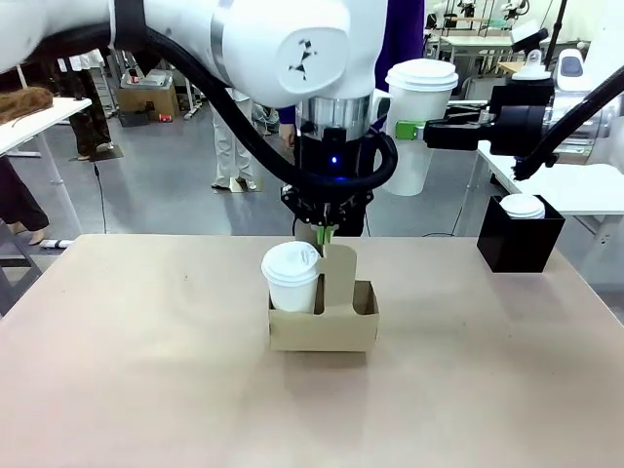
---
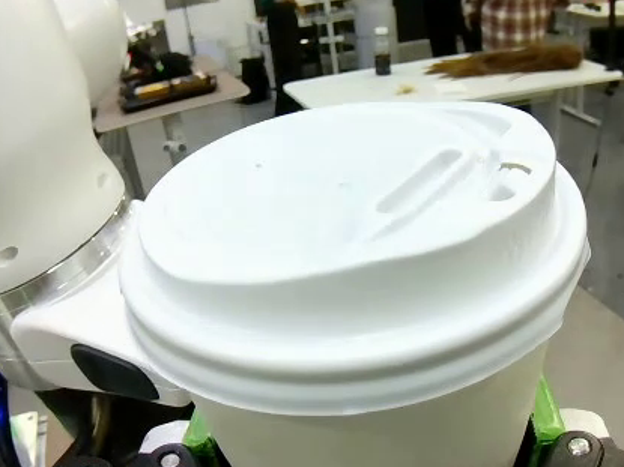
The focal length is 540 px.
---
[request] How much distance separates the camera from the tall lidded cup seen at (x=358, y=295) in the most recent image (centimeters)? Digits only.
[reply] 6.6
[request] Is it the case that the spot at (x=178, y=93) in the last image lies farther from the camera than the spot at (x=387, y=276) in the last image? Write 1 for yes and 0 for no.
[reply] 1
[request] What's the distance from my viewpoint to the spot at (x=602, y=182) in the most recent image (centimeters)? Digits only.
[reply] 284.7
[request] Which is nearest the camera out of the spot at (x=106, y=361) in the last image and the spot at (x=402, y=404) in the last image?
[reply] spot at (x=402, y=404) in the last image
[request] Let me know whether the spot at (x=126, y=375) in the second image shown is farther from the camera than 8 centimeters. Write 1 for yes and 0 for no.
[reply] 1
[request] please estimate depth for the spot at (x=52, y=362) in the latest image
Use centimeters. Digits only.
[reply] 17.5
